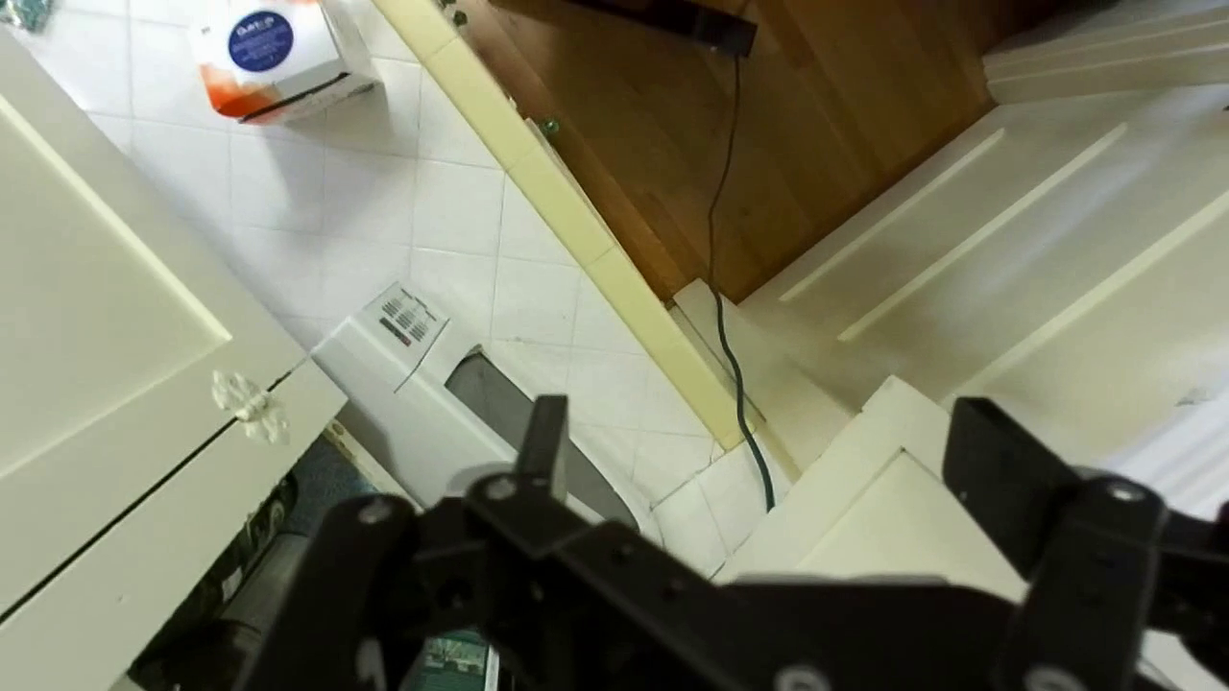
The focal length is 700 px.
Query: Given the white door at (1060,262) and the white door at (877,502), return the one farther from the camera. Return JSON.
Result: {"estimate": "white door at (1060,262)"}
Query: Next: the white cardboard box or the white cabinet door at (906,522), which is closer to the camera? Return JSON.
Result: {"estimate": "white cabinet door"}
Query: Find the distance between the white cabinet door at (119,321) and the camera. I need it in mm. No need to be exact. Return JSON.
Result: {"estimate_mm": 418}
